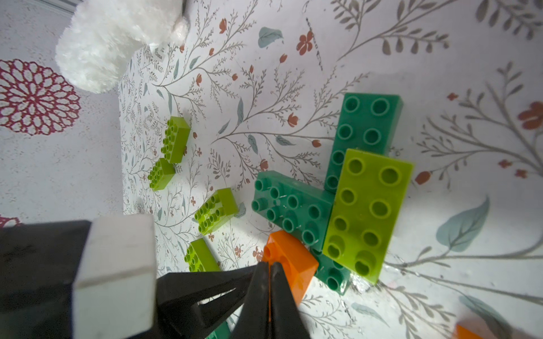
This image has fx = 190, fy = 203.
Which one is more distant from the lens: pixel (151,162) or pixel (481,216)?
Pixel (151,162)
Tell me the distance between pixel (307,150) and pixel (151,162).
About 15.0 inches
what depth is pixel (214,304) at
About 5.9 inches
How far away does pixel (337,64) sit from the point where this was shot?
About 5.7 inches
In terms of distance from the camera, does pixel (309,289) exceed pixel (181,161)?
Nope
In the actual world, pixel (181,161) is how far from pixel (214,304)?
About 8.9 inches
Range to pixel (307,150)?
About 6.6 inches
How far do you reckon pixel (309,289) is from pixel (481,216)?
About 5.1 inches
